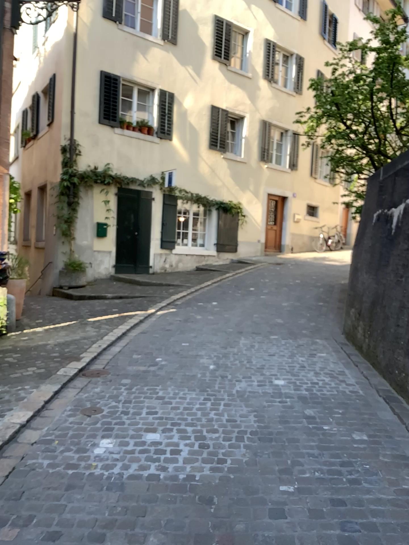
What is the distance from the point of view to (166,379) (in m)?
4.25

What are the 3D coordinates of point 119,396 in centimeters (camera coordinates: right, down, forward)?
(-71, 103, 378)

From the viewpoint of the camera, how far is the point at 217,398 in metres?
3.77

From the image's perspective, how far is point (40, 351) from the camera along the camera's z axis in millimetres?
4902

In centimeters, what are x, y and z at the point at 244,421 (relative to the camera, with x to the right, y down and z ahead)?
(29, 109, 331)

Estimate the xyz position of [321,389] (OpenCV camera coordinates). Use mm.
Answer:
(1019, 1040, 4004)

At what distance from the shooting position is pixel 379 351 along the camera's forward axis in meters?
4.60

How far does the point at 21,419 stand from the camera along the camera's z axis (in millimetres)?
3178

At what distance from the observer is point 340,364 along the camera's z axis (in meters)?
4.76

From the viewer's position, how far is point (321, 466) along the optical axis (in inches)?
106

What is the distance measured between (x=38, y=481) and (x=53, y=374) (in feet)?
5.87

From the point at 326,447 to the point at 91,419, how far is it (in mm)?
1639

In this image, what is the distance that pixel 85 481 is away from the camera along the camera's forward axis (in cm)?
250

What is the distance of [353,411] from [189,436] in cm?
135

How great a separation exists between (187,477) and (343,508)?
0.83 metres

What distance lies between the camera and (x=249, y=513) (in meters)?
2.25
